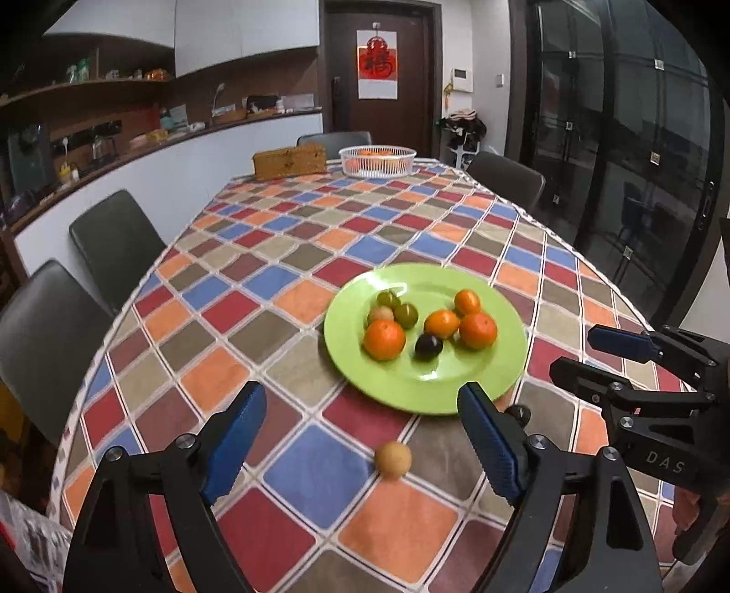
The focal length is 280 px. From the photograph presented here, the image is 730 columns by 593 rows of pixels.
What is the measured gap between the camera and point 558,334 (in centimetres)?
29.5

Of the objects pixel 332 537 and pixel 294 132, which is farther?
pixel 294 132

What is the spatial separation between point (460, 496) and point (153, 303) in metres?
0.481

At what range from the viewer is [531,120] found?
1324 mm

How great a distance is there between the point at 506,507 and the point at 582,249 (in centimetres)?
160.7

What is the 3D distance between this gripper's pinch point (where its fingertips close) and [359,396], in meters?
0.125

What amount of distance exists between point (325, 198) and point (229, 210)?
10.32 inches

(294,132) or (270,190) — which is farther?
(294,132)

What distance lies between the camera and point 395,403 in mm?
218

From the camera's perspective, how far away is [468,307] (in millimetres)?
302

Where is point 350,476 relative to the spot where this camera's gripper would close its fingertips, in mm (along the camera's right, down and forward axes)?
(-9, 94, 60)

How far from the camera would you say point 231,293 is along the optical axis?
37.1 cm

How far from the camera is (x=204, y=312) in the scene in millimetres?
343

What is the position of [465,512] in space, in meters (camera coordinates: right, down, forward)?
(0.078, 0.152, 0.160)

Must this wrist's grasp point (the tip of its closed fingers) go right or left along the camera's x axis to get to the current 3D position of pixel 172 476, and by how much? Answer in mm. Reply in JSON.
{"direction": "left", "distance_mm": 52}

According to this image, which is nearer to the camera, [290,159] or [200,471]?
[200,471]

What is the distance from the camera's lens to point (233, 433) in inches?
3.17

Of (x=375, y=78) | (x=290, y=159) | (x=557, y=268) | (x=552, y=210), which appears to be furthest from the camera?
(x=375, y=78)

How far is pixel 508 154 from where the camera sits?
1.559 m

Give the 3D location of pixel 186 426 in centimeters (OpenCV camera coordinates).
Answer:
(-16.9, 11.2, 21.5)

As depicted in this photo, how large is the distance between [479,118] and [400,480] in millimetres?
2483

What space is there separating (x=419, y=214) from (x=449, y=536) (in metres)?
0.571

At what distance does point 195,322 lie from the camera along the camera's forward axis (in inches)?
12.90

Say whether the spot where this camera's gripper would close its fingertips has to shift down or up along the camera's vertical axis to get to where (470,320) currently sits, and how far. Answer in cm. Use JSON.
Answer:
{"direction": "up", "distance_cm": 2.4}

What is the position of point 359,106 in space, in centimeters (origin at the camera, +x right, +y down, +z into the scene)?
(-2.3, -169.7, 189.8)

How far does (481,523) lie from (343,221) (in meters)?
0.532

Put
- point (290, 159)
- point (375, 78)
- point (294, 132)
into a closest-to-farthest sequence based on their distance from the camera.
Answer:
1. point (290, 159)
2. point (294, 132)
3. point (375, 78)
